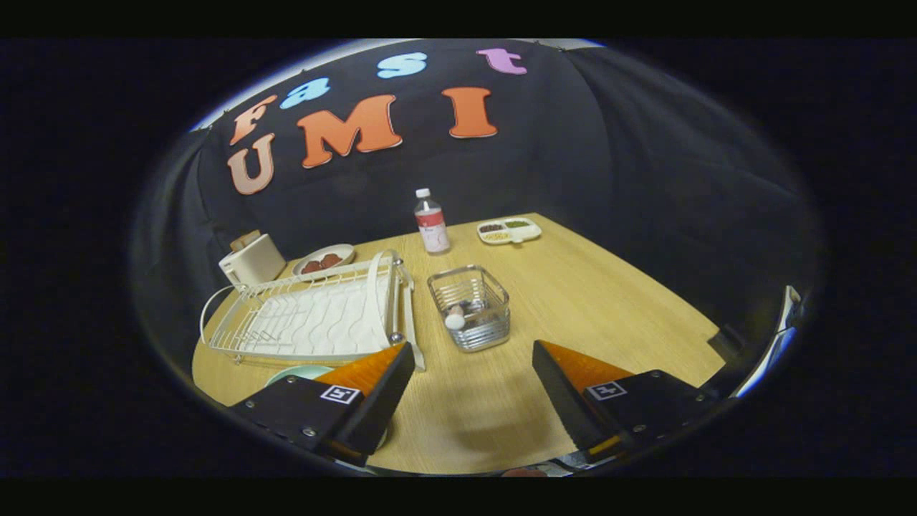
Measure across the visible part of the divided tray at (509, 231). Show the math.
True size ≈ 16.4 cm
Edges: (478, 233), (540, 229)
Size in the image = √((540 - 478)² + (233 - 229)²) = 62 px
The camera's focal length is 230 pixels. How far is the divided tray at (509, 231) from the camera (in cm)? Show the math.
Depth = focal length × true size / size in the image = 230 × 16.4 / 62 = 60.8 cm
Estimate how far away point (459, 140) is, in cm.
61.4
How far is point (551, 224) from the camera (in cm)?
65.4
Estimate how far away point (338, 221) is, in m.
0.695
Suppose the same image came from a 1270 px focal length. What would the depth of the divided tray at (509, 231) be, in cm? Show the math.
Depth = focal length × true size / size in the image = 1270 × 16.4 / 62 = 335.9 cm
